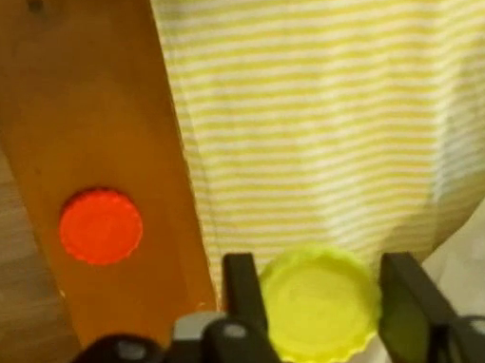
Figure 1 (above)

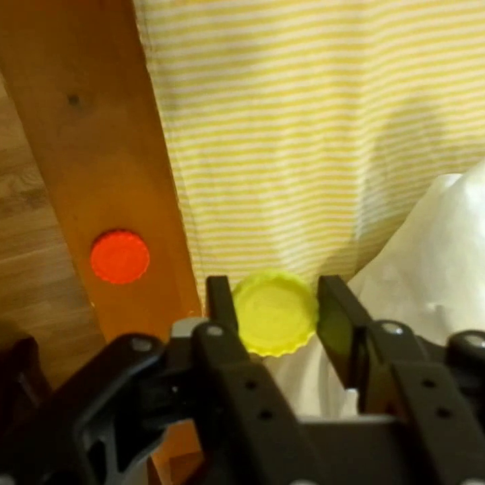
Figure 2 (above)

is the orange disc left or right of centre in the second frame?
left
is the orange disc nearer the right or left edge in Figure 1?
left
